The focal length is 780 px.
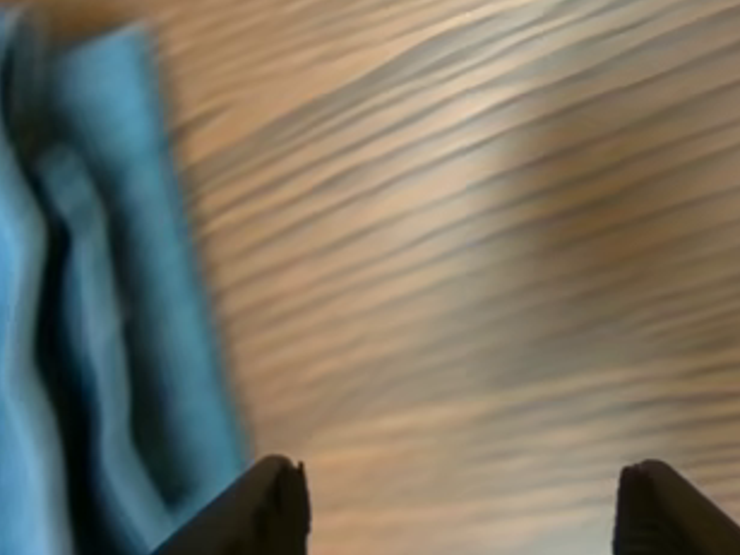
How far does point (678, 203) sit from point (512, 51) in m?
0.070

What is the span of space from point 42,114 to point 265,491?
22.5 centimetres

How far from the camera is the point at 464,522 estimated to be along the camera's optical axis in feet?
0.917

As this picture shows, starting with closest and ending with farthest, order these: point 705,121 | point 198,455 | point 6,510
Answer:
point 705,121
point 6,510
point 198,455

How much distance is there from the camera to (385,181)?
25.6cm

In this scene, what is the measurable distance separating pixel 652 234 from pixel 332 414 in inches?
4.98

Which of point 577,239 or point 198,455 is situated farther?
point 198,455

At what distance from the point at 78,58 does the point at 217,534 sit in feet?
0.778

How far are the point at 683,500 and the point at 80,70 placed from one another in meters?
0.253

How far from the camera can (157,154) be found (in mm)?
273

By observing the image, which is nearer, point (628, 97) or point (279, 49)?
point (628, 97)

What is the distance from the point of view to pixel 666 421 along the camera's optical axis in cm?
25.2

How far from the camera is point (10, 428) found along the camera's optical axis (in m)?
0.267

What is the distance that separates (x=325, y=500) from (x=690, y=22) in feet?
0.672

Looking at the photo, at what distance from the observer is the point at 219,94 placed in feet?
0.866

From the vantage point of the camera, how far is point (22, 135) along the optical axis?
25.8 centimetres

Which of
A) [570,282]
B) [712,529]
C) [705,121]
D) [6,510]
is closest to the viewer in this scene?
[712,529]

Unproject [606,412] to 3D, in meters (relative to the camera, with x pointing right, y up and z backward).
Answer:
(0.079, -0.045, -0.256)

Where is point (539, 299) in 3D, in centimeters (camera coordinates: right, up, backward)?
(5.6, -0.7, -25.3)

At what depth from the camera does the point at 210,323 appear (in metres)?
0.286

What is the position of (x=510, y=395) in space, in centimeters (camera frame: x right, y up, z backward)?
(4.8, -3.9, -26.3)

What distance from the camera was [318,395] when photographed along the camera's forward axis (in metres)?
0.282

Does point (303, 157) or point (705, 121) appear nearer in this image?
point (705, 121)
